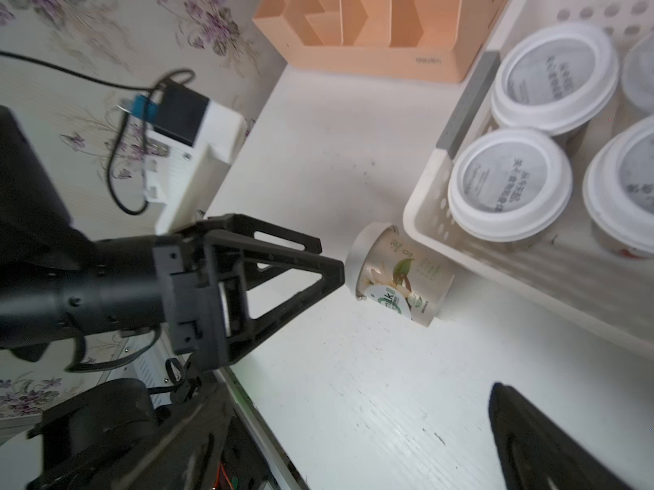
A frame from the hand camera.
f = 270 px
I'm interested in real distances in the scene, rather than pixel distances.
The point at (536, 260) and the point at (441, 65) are 219 mm apart.
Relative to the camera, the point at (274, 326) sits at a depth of 165 mm.
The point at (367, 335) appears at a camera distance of 276 mm.
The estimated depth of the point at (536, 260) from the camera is 207 mm.
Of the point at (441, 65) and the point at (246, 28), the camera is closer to the point at (441, 65).
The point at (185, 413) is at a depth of 81 mm.
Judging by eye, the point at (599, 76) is 151 mm from the camera.
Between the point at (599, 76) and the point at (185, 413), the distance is 257 mm.
